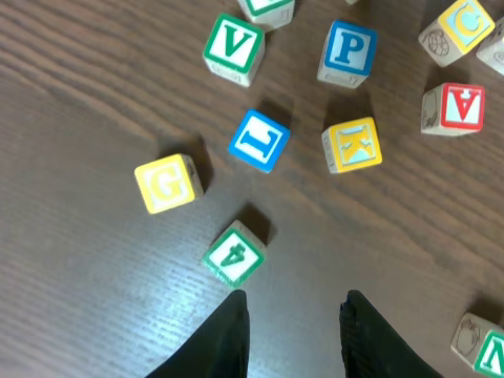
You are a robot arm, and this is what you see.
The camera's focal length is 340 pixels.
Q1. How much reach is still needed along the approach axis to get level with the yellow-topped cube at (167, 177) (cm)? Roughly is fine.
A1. Roughly 12 centimetres.

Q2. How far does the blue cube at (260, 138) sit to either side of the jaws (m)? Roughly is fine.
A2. 0.02 metres left.

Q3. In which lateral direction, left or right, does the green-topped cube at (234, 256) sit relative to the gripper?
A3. Left.

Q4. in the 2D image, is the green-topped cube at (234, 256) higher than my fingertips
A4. Yes.

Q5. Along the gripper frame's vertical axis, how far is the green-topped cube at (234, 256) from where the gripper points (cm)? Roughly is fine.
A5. 6 centimetres down.

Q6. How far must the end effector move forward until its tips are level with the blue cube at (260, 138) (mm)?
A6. Roughly 134 millimetres.

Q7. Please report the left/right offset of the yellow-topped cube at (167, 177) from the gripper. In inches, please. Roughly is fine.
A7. 3 inches left.

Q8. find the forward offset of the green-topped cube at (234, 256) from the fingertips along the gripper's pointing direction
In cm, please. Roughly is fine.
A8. Roughly 10 centimetres.

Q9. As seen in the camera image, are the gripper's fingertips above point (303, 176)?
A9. No.

